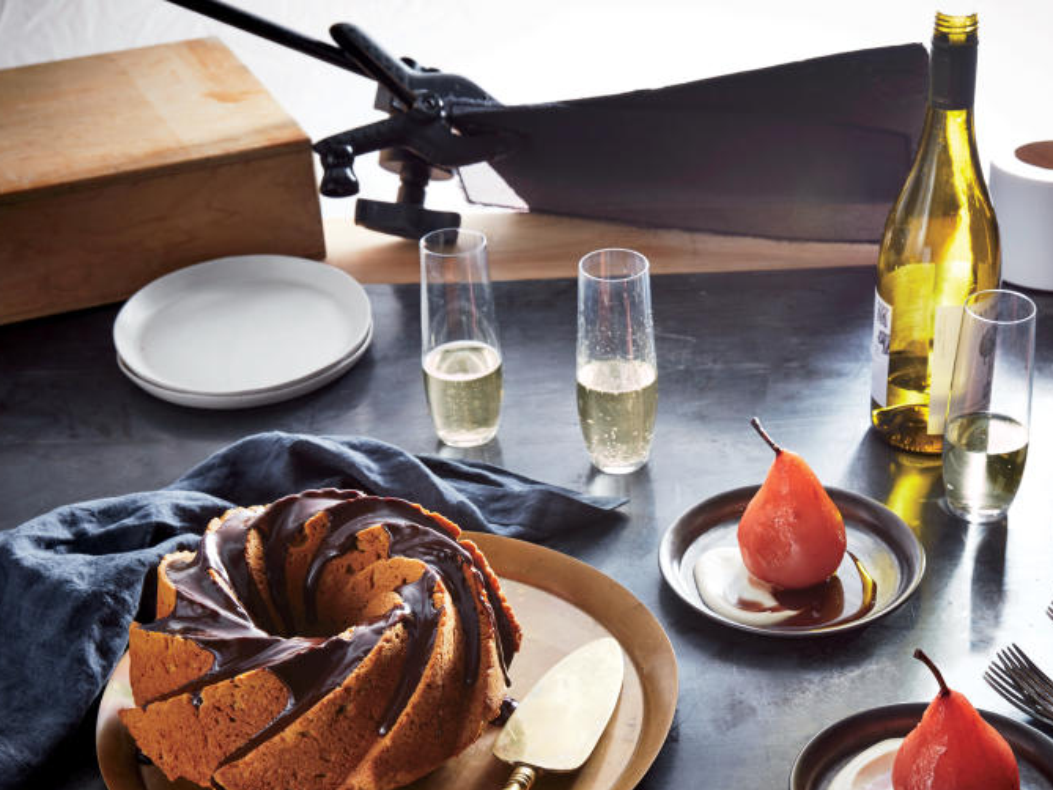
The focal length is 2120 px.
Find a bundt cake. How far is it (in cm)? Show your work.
Position in the image: (320, 650)
Edge pixels: (121, 713), (506, 603)
Size in the image = √((506 − 121)² + (713 − 603)²) = 400 px
Actual size ≈ 22.3 cm
Distance from the camera = focal length × actual size ÷ size in the image = 2120 × 22.3 ÷ 400 = 118.2 cm
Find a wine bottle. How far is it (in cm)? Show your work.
Position in the image: (932, 251)
Edge pixels: (904, 449), (967, 14)
Size in the image = √((967 − 904)² + (449 − 14)²) = 440 px
Actual size ≈ 31.5 cm
Distance from the camera = focal length × actual size ÷ size in the image = 2120 × 31.5 ÷ 440 = 151.8 cm
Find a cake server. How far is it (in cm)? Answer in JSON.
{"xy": [534, 751], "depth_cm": 122.0}
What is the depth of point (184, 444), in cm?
158.3
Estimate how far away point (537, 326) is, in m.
1.74
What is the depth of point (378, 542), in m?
1.24
